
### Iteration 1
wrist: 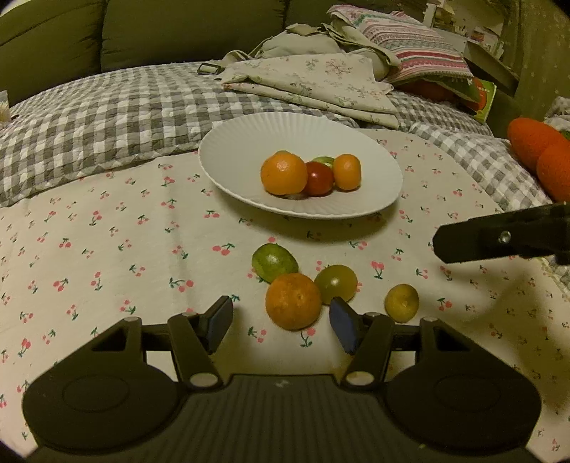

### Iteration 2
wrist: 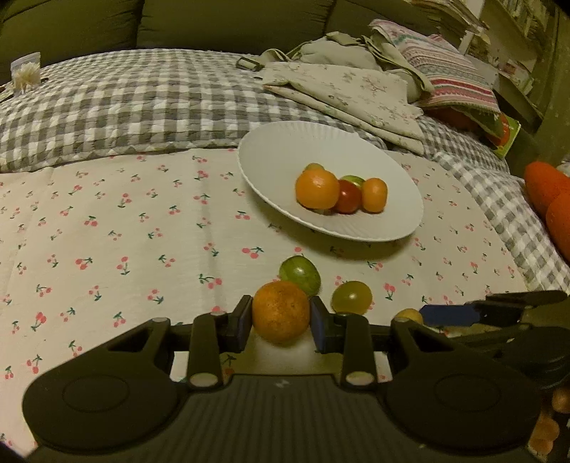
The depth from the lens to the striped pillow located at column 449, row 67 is 47.1 centimetres.
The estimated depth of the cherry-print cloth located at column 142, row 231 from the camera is 21.3 centimetres.
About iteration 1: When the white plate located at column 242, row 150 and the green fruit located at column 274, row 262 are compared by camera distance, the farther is the white plate.
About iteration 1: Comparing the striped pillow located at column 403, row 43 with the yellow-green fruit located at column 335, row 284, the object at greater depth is the striped pillow.
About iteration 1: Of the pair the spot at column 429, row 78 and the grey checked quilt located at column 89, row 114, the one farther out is the spot at column 429, row 78.
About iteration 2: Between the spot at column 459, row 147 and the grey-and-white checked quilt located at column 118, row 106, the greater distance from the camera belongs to the spot at column 459, row 147.
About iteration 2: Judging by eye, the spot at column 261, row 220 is 25.7 centimetres from the camera.
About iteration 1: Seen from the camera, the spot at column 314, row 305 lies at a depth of 16.2 centimetres.
